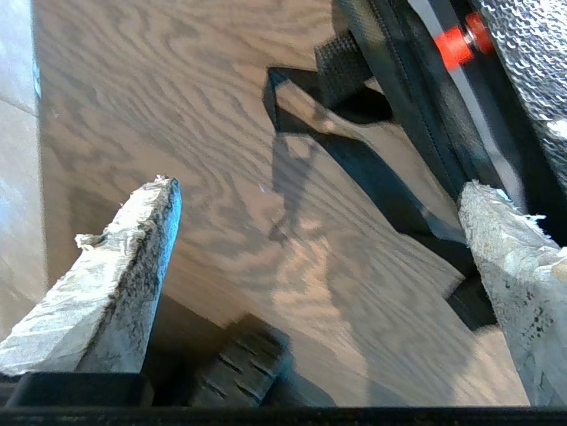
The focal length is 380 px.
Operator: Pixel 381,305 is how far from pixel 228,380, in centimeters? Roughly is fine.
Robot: My estimate is 15 cm.
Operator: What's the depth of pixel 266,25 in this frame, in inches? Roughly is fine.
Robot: Roughly 12 in from the viewpoint.
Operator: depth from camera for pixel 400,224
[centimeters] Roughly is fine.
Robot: The depth is 31 cm.
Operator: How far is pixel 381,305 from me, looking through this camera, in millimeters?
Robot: The camera is 354 mm from pixel 381,305.
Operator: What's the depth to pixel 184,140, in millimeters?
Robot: About 390 mm.
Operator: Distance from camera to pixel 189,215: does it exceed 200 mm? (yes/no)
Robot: Yes.
